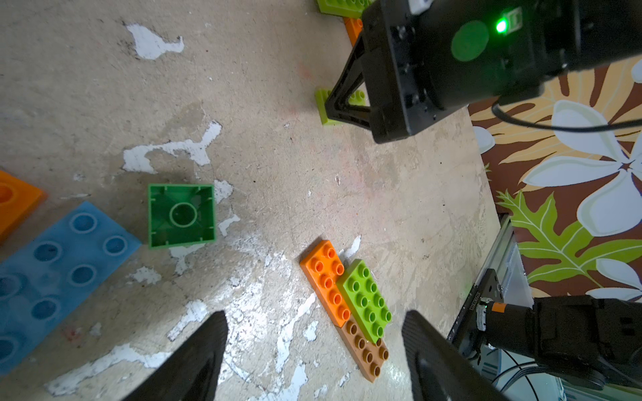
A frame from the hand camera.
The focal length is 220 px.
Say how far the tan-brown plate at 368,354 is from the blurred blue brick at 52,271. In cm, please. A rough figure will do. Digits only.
22

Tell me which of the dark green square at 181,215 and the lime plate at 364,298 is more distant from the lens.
lime plate

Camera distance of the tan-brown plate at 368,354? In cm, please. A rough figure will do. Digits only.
20

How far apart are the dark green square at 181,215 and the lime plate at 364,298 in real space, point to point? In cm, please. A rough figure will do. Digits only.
16

